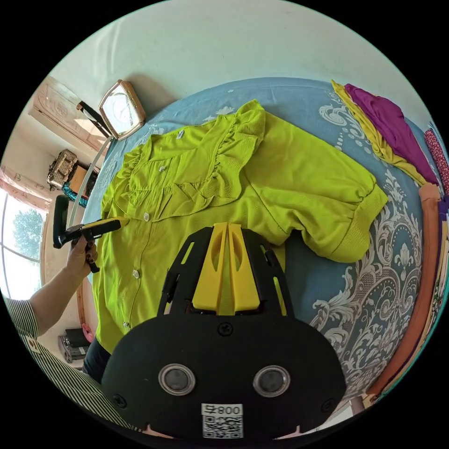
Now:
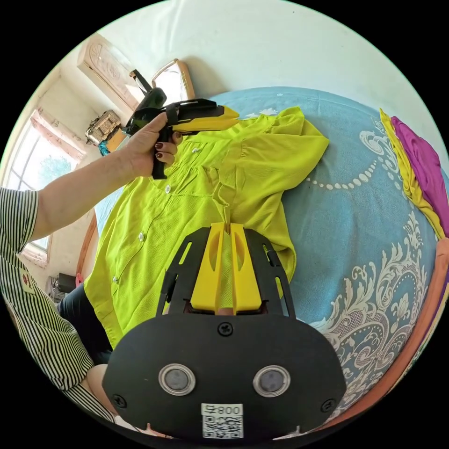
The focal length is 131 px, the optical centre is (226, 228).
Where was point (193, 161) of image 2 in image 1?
[164, 180]
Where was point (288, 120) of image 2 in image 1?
[250, 116]
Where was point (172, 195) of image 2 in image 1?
[153, 222]
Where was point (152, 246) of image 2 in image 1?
[151, 281]
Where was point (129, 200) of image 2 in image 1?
[109, 239]
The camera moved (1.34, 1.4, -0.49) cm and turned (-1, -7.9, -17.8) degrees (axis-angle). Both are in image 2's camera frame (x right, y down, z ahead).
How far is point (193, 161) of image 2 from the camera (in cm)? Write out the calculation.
Match in image 1: (164, 180)
Lens distortion: too large to triangulate
Depth ≈ 26.5 cm
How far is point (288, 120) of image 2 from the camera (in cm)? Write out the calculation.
Match in image 1: (250, 116)
Lens distortion: too large to triangulate
Depth ≈ 17.9 cm
